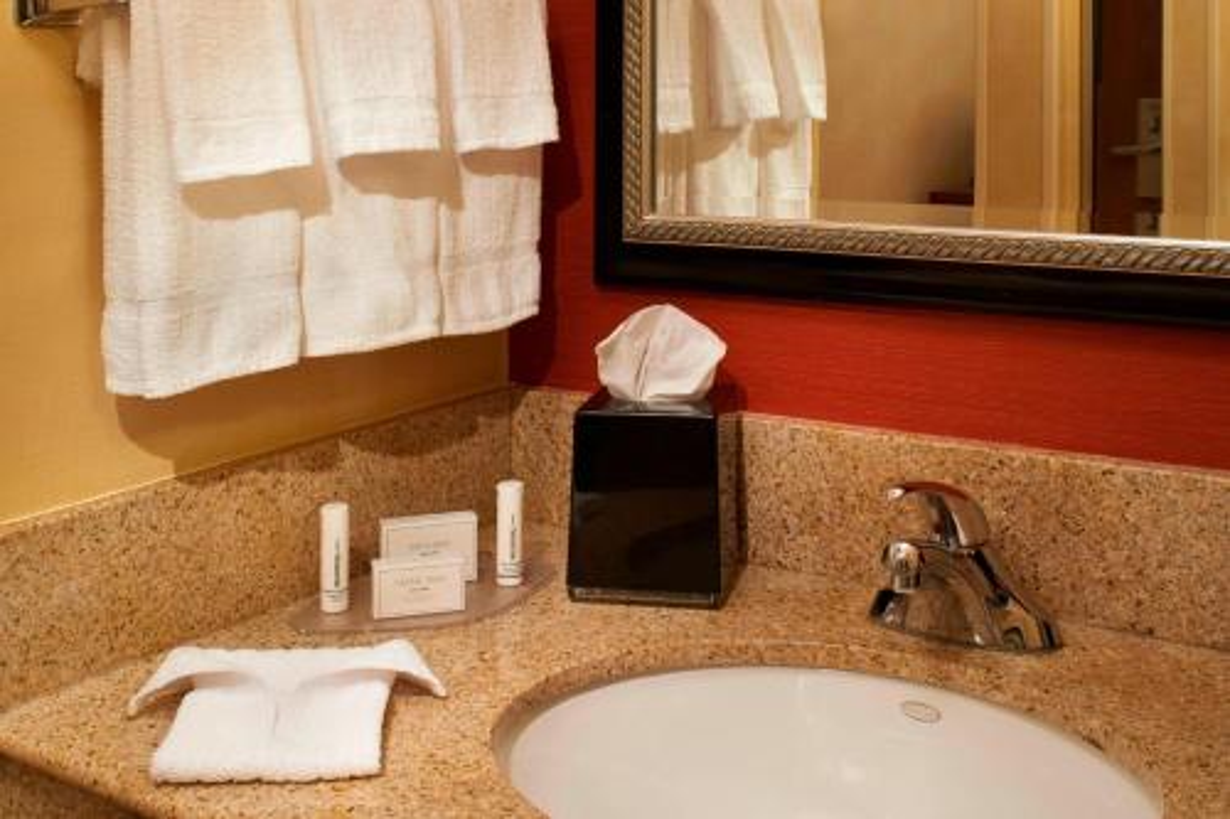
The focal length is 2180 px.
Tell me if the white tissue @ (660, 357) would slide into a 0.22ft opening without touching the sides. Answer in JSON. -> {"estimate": false}
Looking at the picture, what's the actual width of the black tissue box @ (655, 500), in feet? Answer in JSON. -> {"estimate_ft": 0.4}
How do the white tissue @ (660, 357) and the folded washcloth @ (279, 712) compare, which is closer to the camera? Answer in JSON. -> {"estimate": "folded washcloth"}
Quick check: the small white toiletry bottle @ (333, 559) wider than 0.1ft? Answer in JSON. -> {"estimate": false}
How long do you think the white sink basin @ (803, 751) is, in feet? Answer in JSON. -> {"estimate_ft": 1.4}
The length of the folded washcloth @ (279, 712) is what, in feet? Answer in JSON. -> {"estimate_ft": 0.6}
